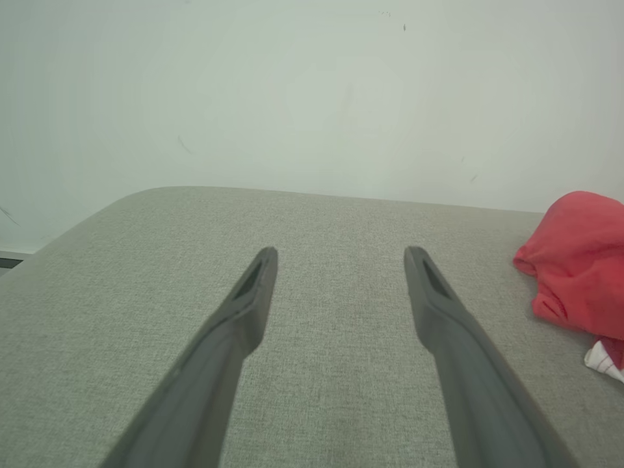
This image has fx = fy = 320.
[request] The spot at pixel (16, 259) vs the spot at pixel (67, 266), which is nearer the lens? Use a full sentence.
[reply] The nearer to the camera, of the spot at pixel (16, 259) and the spot at pixel (67, 266), is the spot at pixel (67, 266).
[request] Say whether the spot at pixel (415, 149) is located less than 80 centimetres from the camera that shot this.
[reply] yep
[request] Need depth of the spot at pixel (139, 310) from the camera. Use a full sentence.
[reply] The depth at the spot at pixel (139, 310) is 26.1 centimetres.
[request] Find how much deeper the spot at pixel (339, 108) is than the spot at pixel (117, 304) in this image. Use a full sentence.
[reply] The spot at pixel (339, 108) is more remote from the camera than the spot at pixel (117, 304) by 32.2 centimetres.
[request] What is the depth value of the spot at pixel (201, 166)? Use a full sentence.
[reply] The image puts the spot at pixel (201, 166) at a depth of 66.8 centimetres.
[request] How far are the spot at pixel (201, 166) and the spot at pixel (117, 304) from each other? Use a full sentence.
[reply] The distance of the spot at pixel (201, 166) from the spot at pixel (117, 304) is about 45.0 centimetres.
[request] The spot at pixel (415, 149) is how far from the spot at pixel (16, 259)? Use a full sentence.
[reply] A string stretched from the spot at pixel (16, 259) to the spot at pixel (415, 149) would measure 99.3 centimetres.
